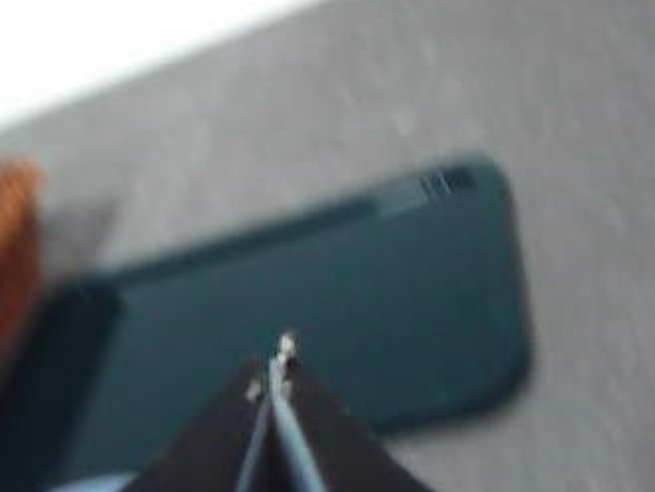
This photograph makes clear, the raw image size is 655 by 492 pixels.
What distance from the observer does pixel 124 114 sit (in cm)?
74.2

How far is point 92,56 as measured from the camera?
79.7 centimetres

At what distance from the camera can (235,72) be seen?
0.711 meters

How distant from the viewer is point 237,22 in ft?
2.518

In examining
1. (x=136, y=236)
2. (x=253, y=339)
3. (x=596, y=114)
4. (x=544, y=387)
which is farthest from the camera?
(x=136, y=236)

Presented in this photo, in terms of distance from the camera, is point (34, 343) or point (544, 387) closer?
point (544, 387)

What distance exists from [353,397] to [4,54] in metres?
0.591

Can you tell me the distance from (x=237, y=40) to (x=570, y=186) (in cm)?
43.4

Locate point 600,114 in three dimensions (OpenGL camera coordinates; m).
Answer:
(0.133, 0.065, -0.446)

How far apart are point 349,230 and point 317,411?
1.115 ft

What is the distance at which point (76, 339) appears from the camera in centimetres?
47.5

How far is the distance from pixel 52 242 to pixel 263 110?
171 mm

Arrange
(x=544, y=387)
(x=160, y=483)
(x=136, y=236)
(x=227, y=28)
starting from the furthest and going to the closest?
(x=227, y=28), (x=136, y=236), (x=544, y=387), (x=160, y=483)

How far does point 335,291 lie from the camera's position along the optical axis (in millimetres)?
414

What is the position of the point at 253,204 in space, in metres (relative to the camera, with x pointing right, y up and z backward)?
(-0.043, 0.024, -0.517)

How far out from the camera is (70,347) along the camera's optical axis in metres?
0.472

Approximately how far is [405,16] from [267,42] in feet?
0.438

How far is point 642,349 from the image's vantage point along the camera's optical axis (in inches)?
12.66

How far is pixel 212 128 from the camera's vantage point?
0.636 meters

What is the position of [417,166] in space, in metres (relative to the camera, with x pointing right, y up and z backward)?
(0.047, 0.042, -0.477)

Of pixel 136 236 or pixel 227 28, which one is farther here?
pixel 227 28

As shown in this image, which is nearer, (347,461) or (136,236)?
(347,461)

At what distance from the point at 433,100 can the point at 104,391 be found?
9.91 inches
